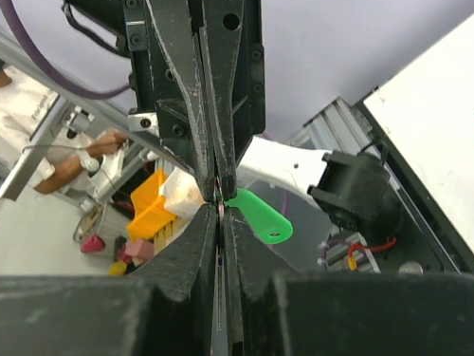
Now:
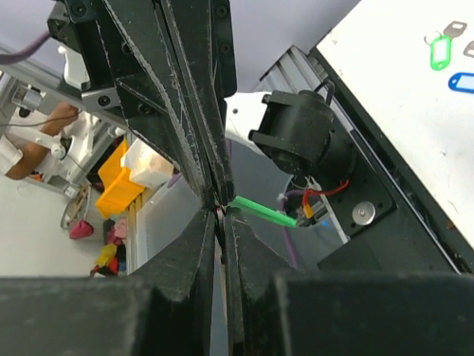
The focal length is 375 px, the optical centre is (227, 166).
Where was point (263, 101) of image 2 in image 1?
[323, 159]
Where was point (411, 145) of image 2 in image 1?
[461, 212]
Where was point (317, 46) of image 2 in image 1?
[363, 101]
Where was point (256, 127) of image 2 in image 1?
[315, 183]
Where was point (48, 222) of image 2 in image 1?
[62, 234]
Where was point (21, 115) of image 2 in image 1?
[68, 136]
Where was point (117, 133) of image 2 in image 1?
[148, 157]
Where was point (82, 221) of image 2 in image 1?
[94, 236]
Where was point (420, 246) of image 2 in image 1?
hidden
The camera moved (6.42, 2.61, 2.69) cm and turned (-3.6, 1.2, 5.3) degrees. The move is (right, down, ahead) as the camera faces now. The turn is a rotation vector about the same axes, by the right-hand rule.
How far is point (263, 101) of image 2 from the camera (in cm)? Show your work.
In image 1: (323, 159)
Lens distortion: small
Corrected for the turn = (323, 159) rotated by (3.6, -1.2, -5.3) degrees = (313, 127)
Parallax in x = 313 − 263 = 50 px
Pixels from centre = 313 − 227 = 86 px
Depth = (focal length × move right − pixels from centre × move ahead) / parallax = (375 × 6.42 − 86 × 2.69) / 50 = (2407.5 − 231.34) / 50 = 2176.16 / 50 = 43.5 cm
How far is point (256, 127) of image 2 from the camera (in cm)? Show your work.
In image 1: (315, 183)
Lens distortion: small
Corrected for the turn = (315, 183) rotated by (3.6, -1.2, -5.3) degrees = (307, 152)
Parallax in x = 307 − 256 = 51 px
Pixels from centre = 307 − 227 = 80 px
Depth = (focal length × move right − pixels from centre × move ahead) / parallax = (375 × 6.42 − 80 × 2.69) / 51 = (2407.5 − 215.2) / 51 = 2192.3 / 51 = 43.0 cm
